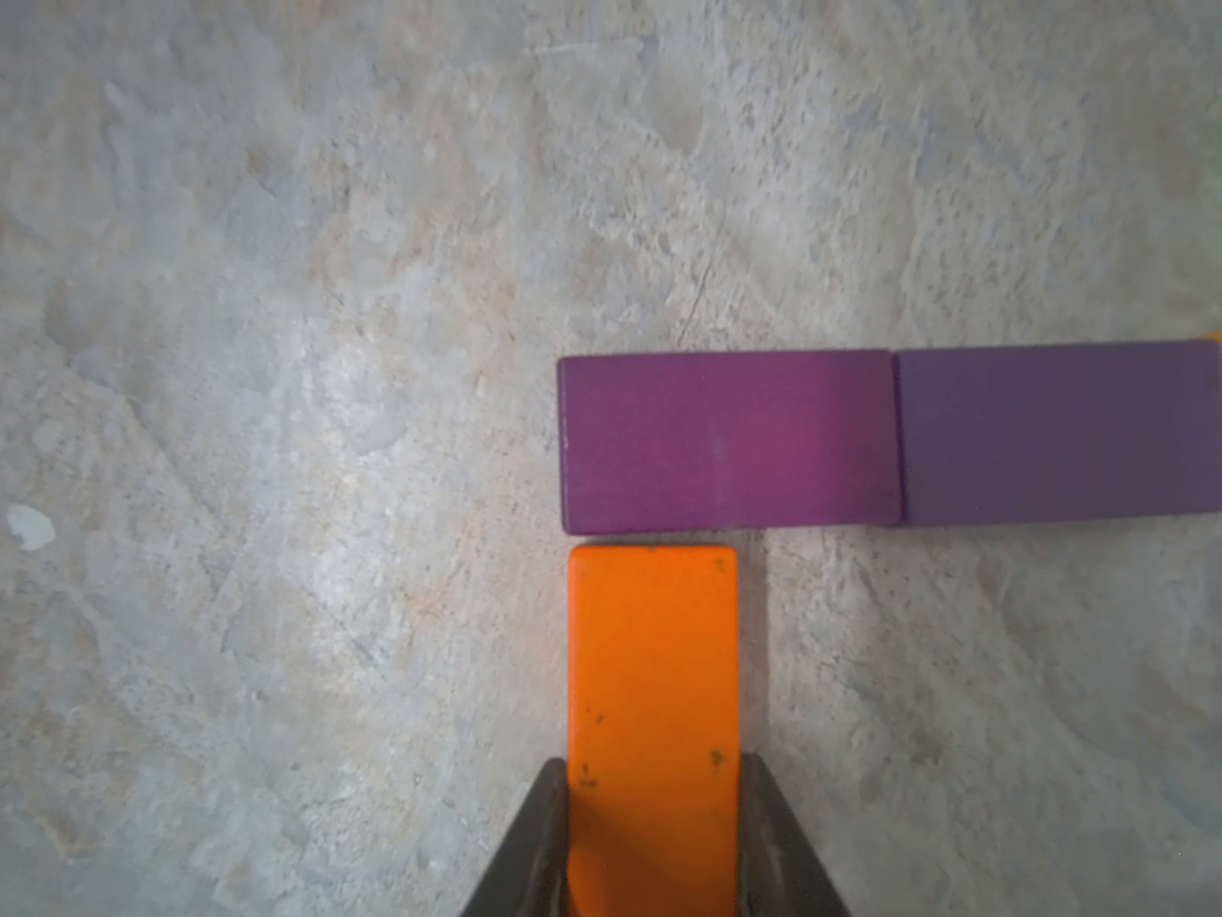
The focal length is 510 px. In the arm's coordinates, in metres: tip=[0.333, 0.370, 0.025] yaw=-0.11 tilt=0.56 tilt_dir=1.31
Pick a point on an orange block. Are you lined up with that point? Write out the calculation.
Orange block: at (653, 675)
Going straight down, the gripper lands at: (650, 779)
Error right in the picture ~ -0.001 m
Error up in the picture ~ 0.021 m
Picture right, in the arm's axes = (cos(yaw), sin(yaw)) = (cos(-0.11), sin(-0.11)) = (0.994, -0.110)
Picture up, in the arm's axes = (-sin(yaw), cos(yaw)) = (0.110, 0.994)
Move = error right * picture right + error up * picture up = -0.001 * (0.994, -0.110) + 0.021 * (0.110, 0.994) = (0.001, 0.021) m
Goal = tip + move = (0.333, 0.370) + (0.001, 0.021) = (0.334, 0.391) m
Distance to move = sqrt(0.001**2 + 0.021**2) = 0.021 m
Lined up (within 0.02 m)? 0.021 >= 0.02, so no
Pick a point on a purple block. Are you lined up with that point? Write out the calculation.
Purple block: at (728, 441)
Going straight down, the gripper lands at: (650, 779)
Error right in the picture ~ 0.012 m
Error up in the picture ~ 0.058 m
Picture right, in the arm's axes = (cos(yaw), sin(yaw)) = (cos(-0.11), sin(-0.11)) = (0.994, -0.110)
Picture up, in the arm's axes = (-sin(yaw), cos(yaw)) = (0.110, 0.994)
Move = error right * picture right + error up * picture up = 0.012 * (0.994, -0.110) + 0.058 * (0.110, 0.994) = (0.018, 0.056) m
Goal = tip + move = (0.333, 0.370) + (0.018, 0.056) = (0.351, 0.426) m
Distance to move = sqrt(0.018**2 + 0.056**2) = 0.059 m
Lined up (within 0.02 m)? 0.059 >= 0.02, so no
